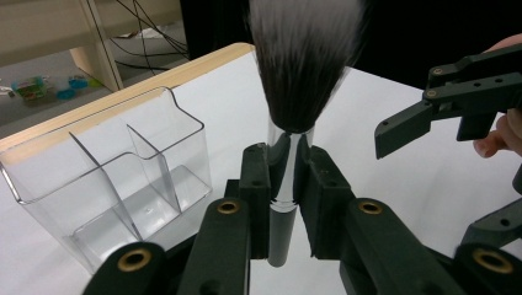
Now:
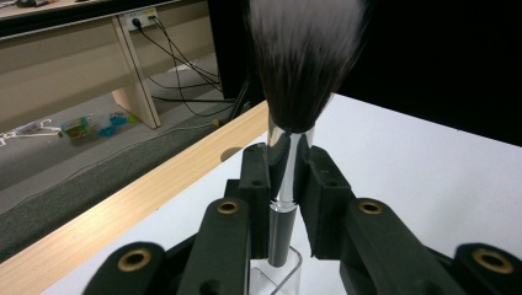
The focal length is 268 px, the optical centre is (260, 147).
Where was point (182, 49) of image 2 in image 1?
[148, 11]
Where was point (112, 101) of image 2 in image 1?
[72, 63]
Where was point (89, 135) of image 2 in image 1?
[44, 97]
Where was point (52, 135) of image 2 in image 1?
[1, 95]
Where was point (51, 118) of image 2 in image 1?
[1, 77]
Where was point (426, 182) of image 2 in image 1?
[345, 112]
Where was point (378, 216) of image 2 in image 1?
on the gripper
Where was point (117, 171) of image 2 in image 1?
hidden
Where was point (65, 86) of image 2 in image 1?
[14, 37]
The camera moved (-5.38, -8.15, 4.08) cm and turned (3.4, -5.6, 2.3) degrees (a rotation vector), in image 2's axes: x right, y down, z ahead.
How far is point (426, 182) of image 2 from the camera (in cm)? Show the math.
Match in image 1: (345, 112)
Lens distortion: small
With the camera's turn undone = (345, 112) rotated by (-3.4, 5.6, -2.3) degrees = (373, 123)
Parallax in y = 123 - 182 = -59 px
Pixels from centre = 123 - 147 = -24 px
Depth = (focal length · move down - pixels from centre · move ahead) / parallax = (268 · (-8.15) - (-24) · 4.08) / (-59) = (-2184.2 - (-97.92)) / (-59) = -2086.28 / (-59) = 35.4 cm
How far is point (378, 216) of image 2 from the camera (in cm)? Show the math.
Match in image 1: it moves with the camera, so can't triangulate
Depth by eye ≈ 6.7 cm
